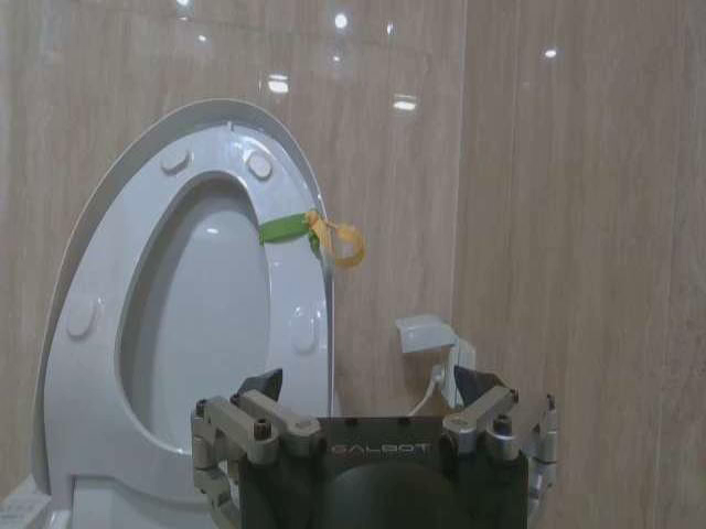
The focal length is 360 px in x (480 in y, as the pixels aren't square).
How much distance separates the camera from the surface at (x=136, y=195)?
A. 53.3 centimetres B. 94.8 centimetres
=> A. 53.3 centimetres
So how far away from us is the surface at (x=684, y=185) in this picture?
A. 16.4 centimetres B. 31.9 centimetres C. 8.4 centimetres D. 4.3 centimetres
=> B. 31.9 centimetres
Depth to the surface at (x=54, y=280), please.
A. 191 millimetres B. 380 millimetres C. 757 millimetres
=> C. 757 millimetres
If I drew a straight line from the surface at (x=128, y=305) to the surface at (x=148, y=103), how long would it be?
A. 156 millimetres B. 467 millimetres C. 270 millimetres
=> B. 467 millimetres
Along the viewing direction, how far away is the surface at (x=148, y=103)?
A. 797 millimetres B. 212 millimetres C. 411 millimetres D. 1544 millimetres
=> A. 797 millimetres
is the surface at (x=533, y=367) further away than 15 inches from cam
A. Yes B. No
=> A. Yes
